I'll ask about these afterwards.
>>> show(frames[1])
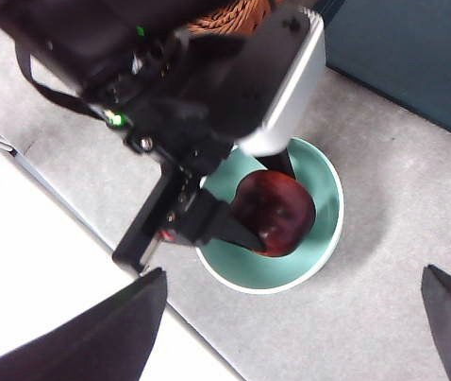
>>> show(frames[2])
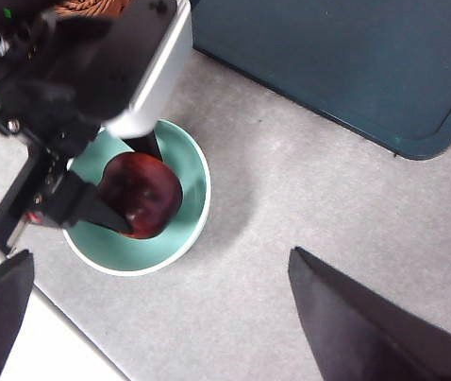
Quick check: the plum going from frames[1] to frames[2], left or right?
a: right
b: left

b

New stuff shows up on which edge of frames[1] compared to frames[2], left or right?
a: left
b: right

a

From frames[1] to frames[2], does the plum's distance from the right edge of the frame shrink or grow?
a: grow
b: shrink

a

